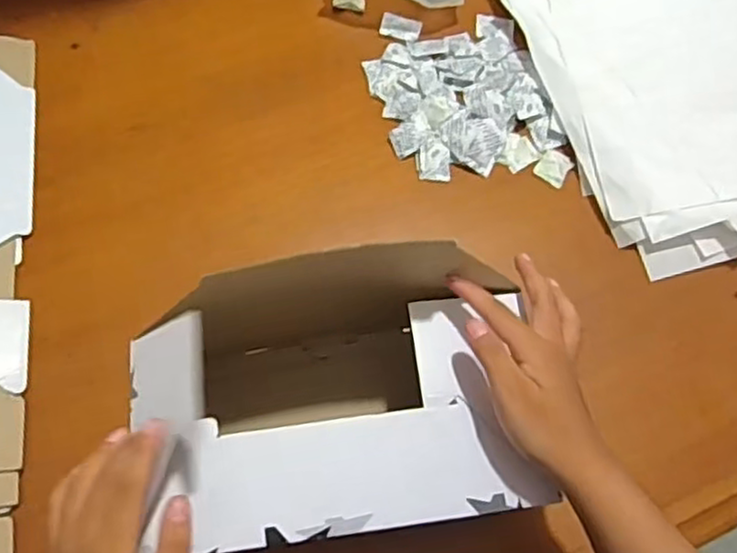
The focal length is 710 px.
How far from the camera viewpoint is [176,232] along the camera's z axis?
0.656m

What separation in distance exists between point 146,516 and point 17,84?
45.6cm

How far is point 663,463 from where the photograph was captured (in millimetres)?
571

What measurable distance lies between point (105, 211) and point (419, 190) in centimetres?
29.1

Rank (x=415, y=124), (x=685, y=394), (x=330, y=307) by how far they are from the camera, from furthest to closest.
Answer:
(x=415, y=124)
(x=685, y=394)
(x=330, y=307)

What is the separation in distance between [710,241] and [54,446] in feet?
1.920

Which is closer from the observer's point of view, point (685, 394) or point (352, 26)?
point (685, 394)

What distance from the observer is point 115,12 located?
0.735 m

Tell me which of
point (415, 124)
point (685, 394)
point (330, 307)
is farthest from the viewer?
point (415, 124)

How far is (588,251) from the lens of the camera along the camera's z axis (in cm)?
65.2

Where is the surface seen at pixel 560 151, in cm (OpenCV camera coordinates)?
(18.5, -12.0, 68.7)

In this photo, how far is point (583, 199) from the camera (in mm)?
671

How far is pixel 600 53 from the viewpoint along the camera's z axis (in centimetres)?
71.0

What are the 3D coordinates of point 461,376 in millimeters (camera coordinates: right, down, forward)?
(64, 69, 488)

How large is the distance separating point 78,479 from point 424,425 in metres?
0.218

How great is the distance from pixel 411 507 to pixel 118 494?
0.601 feet

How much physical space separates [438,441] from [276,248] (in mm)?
264

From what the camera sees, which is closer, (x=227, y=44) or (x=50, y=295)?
(x=50, y=295)

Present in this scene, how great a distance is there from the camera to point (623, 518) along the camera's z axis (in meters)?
0.408

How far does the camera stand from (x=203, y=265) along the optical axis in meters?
0.649

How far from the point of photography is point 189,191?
2.197ft

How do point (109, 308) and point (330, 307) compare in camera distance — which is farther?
point (109, 308)

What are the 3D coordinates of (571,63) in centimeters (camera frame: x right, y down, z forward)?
(19.7, -20.6, 69.3)
